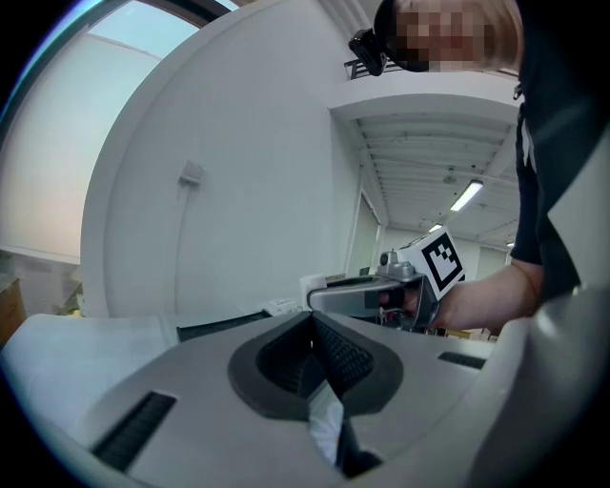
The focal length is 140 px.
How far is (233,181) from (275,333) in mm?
717

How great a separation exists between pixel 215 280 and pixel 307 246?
29.88 inches

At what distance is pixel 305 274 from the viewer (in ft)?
4.118

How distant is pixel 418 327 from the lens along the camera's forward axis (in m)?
0.127

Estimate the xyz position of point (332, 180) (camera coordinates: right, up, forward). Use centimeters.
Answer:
(25.8, 62.5, 138.1)

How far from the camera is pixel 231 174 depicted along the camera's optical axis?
595mm

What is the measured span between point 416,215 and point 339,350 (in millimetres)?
4528

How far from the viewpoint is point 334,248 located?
66.54 inches

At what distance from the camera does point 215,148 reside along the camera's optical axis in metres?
0.504

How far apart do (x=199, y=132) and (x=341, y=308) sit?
76.5cm

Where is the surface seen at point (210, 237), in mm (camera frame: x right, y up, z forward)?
(-428, 19, 570)

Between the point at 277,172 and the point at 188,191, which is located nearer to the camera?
the point at 188,191

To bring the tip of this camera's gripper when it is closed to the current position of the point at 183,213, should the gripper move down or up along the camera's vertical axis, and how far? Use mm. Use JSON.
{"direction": "up", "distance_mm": 165}

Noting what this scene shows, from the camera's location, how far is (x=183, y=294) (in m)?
0.487

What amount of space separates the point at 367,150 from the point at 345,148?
1.615 feet

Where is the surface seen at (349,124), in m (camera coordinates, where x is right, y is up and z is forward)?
(0.484, 1.341, 1.331)

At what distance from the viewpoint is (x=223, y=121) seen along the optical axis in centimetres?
48.8

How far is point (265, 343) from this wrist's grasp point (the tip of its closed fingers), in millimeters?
54

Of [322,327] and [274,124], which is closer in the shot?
[322,327]

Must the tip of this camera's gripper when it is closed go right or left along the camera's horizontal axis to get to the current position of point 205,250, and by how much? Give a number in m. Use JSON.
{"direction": "left", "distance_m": 0.454}

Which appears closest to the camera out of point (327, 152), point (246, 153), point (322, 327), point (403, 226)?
point (322, 327)

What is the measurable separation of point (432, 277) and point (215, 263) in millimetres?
743

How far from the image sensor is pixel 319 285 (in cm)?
17.6

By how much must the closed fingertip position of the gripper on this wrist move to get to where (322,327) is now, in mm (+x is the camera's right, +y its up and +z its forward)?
(3, -6, -19)

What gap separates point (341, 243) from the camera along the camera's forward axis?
1.876 metres

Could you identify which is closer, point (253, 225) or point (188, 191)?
point (188, 191)

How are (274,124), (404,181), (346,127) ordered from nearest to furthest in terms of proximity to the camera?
(274,124)
(346,127)
(404,181)
